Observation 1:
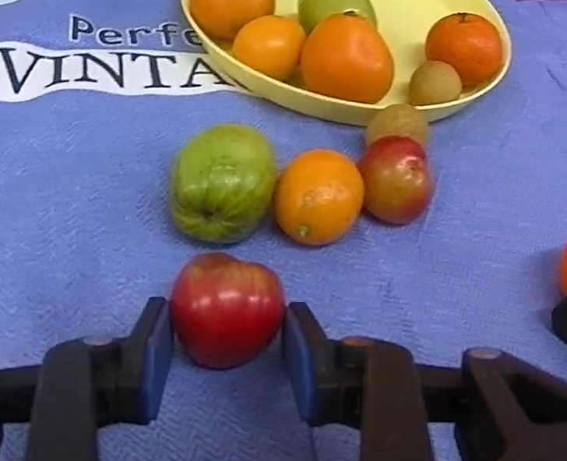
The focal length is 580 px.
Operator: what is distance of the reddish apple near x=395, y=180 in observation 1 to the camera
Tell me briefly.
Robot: Estimated at 20.6 centimetres.
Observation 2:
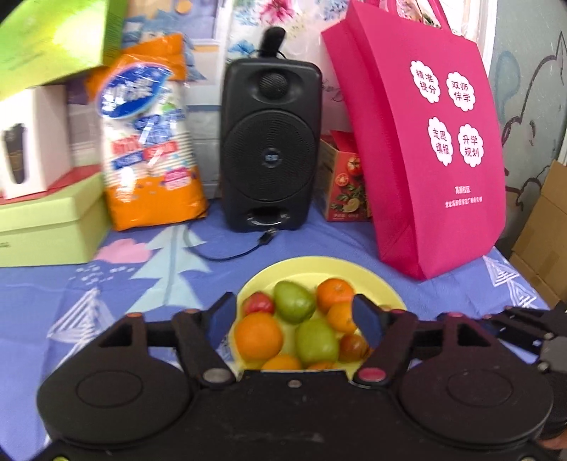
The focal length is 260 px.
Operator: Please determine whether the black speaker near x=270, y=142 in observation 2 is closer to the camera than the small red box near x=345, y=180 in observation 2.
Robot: yes
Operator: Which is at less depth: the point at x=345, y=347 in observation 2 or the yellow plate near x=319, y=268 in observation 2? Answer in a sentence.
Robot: That would be the point at x=345, y=347 in observation 2.
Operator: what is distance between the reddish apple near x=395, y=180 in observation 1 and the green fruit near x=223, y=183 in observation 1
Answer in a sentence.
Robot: The distance is about 6.3 centimetres.
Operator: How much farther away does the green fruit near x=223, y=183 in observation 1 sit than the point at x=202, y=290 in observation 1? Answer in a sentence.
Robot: The green fruit near x=223, y=183 in observation 1 is farther by 3.9 centimetres.
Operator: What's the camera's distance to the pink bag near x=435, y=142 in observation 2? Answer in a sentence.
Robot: Its depth is about 31.4 centimetres.
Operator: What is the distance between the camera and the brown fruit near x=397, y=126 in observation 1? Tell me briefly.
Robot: About 22.7 centimetres from the camera.
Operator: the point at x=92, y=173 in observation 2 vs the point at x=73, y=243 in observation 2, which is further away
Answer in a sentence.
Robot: The point at x=92, y=173 in observation 2 is more distant.
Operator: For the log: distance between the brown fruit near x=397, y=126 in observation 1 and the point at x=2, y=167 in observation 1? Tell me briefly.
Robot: Roughly 15.6 centimetres.
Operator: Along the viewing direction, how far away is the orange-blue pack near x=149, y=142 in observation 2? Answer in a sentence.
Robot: The depth is 29.6 centimetres.
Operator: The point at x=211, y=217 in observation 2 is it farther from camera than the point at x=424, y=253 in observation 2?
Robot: yes
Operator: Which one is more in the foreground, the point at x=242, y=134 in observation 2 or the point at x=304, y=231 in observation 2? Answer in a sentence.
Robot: The point at x=242, y=134 in observation 2 is nearer.
